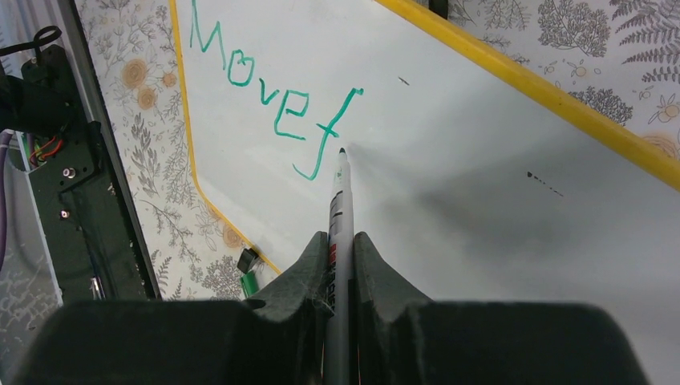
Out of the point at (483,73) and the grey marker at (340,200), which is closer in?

the point at (483,73)

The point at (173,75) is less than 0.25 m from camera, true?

no

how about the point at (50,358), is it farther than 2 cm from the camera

yes

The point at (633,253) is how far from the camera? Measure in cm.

12.4 cm

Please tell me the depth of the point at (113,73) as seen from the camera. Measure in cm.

45.5 cm

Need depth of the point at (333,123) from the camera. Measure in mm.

186 mm

